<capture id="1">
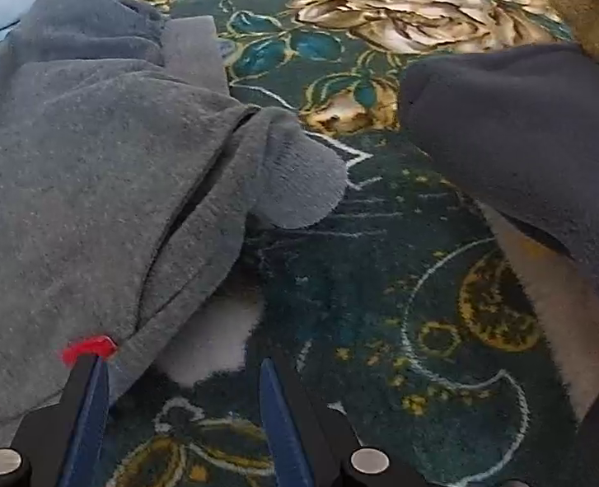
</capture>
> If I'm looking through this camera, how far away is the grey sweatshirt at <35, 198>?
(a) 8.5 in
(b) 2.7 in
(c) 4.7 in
a
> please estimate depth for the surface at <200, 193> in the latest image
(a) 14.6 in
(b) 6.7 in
b
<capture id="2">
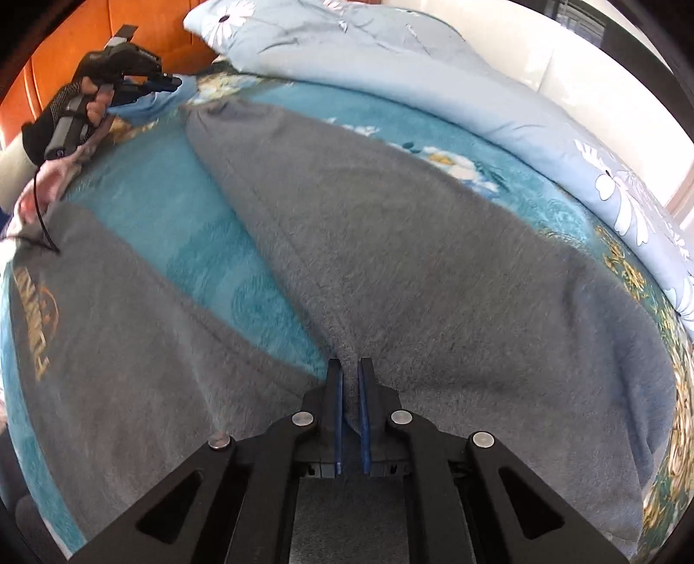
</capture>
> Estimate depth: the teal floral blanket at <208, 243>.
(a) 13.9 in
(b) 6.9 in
b
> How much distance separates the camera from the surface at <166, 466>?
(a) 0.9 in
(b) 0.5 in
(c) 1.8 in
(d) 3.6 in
d
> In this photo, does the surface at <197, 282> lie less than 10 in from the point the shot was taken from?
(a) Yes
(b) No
a
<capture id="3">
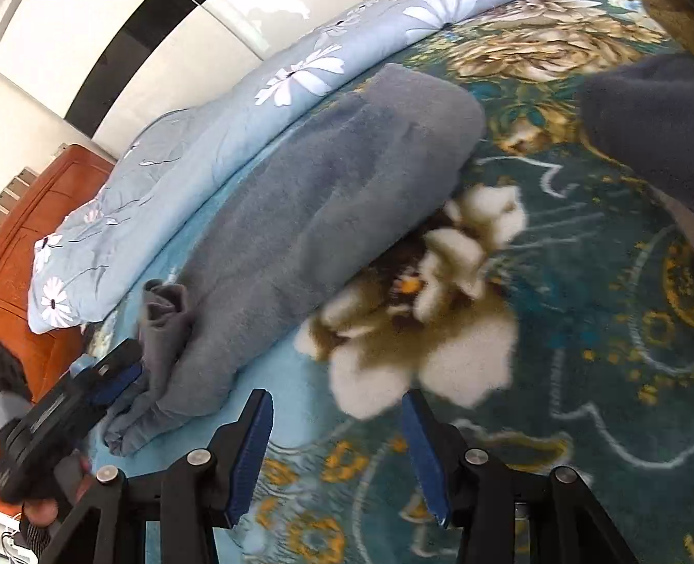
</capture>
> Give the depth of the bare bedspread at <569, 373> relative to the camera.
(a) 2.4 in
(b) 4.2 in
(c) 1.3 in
b
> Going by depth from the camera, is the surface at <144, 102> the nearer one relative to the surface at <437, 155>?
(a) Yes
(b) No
b
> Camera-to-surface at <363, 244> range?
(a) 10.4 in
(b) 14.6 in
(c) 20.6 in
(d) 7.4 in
d
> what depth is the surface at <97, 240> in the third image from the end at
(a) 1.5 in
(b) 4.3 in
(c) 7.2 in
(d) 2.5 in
c
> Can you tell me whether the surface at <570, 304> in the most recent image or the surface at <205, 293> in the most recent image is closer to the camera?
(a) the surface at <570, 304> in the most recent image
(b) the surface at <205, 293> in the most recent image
a
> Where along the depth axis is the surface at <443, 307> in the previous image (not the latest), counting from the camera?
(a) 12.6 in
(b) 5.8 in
b
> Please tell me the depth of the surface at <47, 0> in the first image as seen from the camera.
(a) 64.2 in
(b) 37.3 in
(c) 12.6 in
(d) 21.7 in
c
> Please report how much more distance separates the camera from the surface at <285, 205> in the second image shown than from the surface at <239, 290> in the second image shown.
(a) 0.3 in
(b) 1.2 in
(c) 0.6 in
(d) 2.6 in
b
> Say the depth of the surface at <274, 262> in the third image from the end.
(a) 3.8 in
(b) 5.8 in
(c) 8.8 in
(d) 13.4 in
c
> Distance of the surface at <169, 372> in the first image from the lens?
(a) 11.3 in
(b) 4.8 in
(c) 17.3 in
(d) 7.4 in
d
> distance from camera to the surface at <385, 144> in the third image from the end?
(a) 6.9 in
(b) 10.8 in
b
